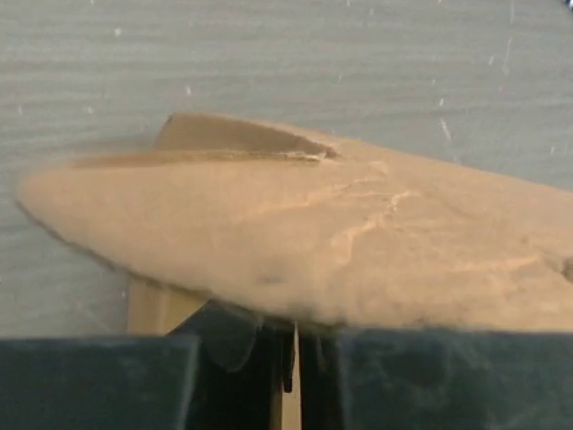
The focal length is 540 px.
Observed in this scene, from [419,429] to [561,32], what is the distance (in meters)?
0.603

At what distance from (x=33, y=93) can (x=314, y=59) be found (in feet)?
0.614

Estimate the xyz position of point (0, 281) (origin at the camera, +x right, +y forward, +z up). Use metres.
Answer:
(-0.136, 0.258, -0.032)

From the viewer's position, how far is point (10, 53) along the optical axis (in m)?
0.290

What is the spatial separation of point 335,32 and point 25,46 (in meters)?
0.213

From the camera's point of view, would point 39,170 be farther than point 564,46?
No

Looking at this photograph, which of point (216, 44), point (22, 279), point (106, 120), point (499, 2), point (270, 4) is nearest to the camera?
point (22, 279)

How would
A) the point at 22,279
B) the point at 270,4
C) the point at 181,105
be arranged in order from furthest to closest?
the point at 270,4 → the point at 181,105 → the point at 22,279

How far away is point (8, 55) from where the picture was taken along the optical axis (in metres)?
0.289

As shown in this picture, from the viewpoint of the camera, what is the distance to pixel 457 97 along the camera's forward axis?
435mm

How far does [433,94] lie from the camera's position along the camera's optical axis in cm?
42.3

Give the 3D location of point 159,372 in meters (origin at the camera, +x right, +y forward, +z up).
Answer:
(-0.009, 0.039, -0.011)

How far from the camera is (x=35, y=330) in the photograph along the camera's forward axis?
0.849 ft

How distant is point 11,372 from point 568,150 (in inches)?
20.69

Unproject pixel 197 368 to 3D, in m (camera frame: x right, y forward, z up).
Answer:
(-0.007, 0.042, -0.012)

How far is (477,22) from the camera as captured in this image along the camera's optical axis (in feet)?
1.560

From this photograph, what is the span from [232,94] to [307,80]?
2.36 inches

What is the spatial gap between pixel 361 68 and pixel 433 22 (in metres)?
0.102

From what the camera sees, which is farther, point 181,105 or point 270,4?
point 270,4

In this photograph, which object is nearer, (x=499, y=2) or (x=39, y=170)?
(x=39, y=170)

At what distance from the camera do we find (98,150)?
11.66 inches

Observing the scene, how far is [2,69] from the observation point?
11.23 inches

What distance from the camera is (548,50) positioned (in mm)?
513
